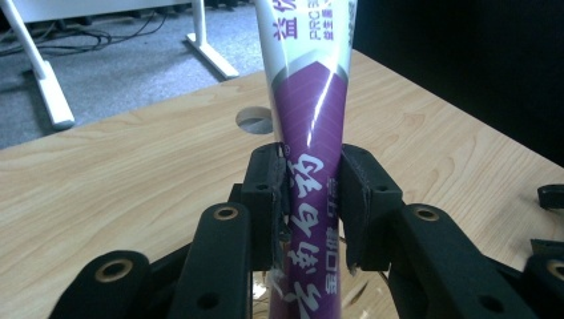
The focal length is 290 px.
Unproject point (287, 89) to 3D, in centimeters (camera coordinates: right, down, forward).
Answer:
(0.2, -2.2, 9.2)

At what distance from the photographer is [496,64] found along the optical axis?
3.131 feet

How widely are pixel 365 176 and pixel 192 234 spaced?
17.5 cm

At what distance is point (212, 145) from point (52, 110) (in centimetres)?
117.9

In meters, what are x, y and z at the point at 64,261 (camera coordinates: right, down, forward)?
(-0.149, 0.070, 0.196)

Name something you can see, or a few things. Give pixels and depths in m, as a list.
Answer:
- tube (311, 166): 0.091 m

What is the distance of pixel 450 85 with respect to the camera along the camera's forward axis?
109.1 cm

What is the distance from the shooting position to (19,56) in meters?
1.40

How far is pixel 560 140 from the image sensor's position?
35.40 inches

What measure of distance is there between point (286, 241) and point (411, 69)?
1.28m

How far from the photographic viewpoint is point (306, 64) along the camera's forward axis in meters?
0.09

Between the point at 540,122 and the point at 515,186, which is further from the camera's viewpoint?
the point at 540,122

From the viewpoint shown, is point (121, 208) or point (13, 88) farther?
point (13, 88)

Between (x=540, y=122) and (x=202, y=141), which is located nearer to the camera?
(x=202, y=141)

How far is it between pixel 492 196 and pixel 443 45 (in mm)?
972

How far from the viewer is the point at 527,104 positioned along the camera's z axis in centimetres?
93.2

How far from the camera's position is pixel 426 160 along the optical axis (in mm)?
313

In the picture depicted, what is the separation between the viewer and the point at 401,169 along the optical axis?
0.30m
